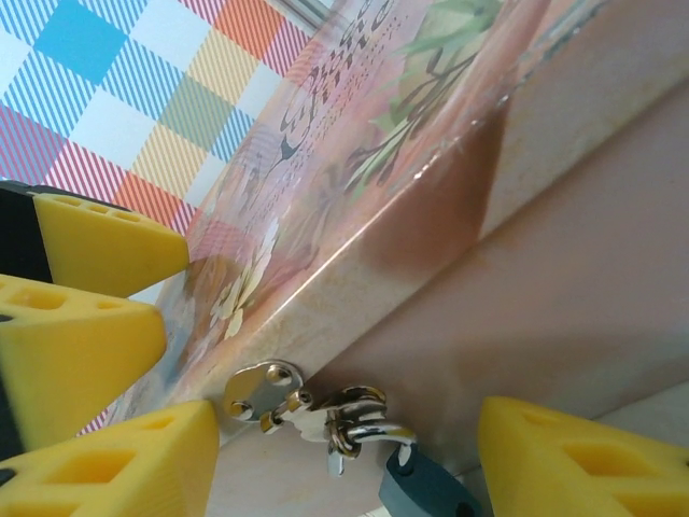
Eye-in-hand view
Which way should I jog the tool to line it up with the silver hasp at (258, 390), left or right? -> Left
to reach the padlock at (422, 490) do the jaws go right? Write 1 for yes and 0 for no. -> 1
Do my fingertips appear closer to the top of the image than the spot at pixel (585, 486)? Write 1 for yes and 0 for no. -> 1
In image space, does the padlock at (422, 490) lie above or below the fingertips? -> Below
